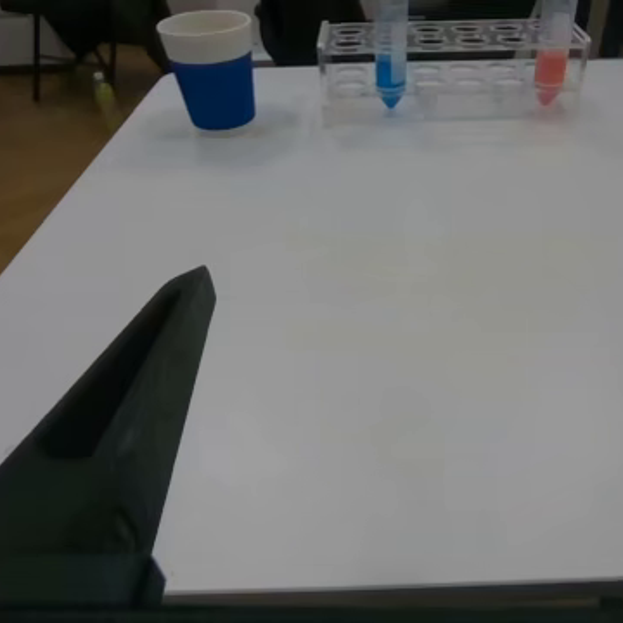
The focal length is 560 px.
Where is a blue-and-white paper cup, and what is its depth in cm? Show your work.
Pixel: (206, 35)
Edge pixels: (173, 71), (251, 68)
Size in pixels = sqrt((251 - 173)^2 + (71 - 68)^2) = 78 px
Actual size ≈ 6.4 cm
Depth = focal length * actual size / size in pixels = 560 * 6.4 / 78 = 45.9 cm
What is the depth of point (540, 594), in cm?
21.6
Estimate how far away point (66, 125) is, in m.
2.272
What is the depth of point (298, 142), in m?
0.493
